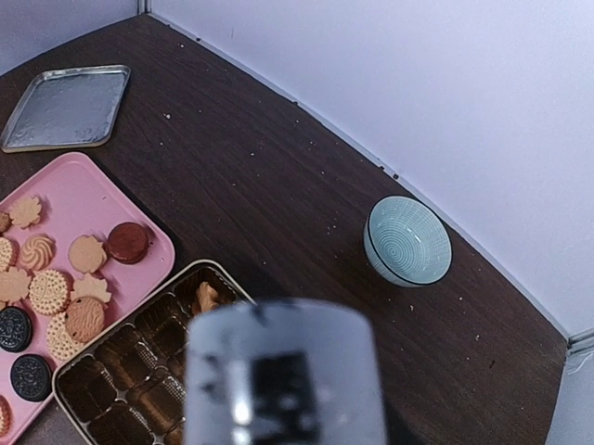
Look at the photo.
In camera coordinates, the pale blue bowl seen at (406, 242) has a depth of 0.369 metres.
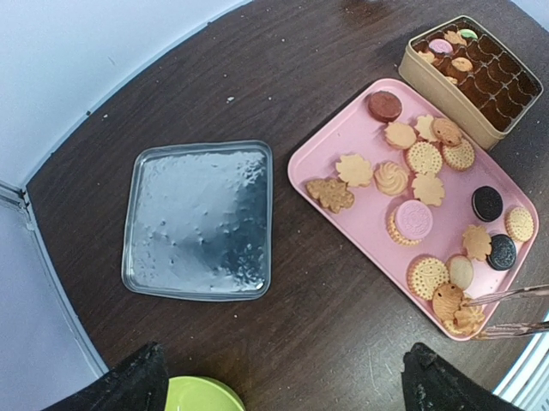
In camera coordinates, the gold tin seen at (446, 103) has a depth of 0.323 metres.
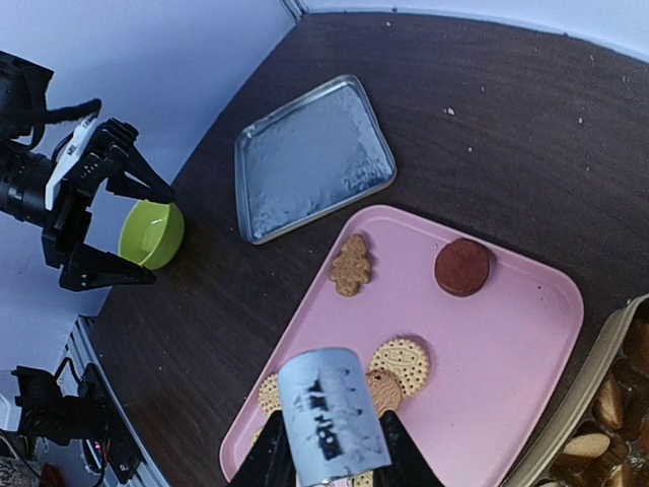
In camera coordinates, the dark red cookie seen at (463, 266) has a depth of 0.251 metres.
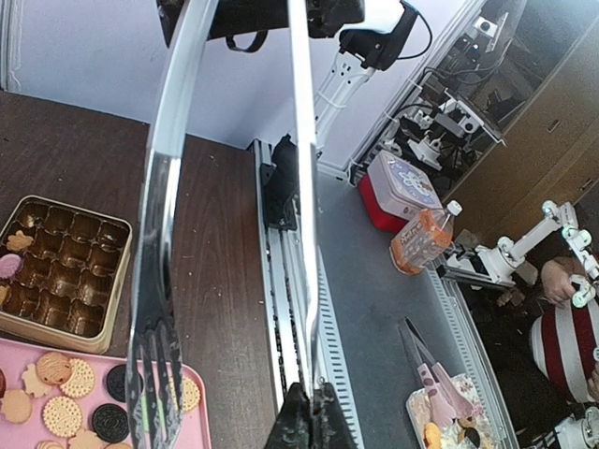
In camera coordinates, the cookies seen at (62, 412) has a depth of 0.234 metres.
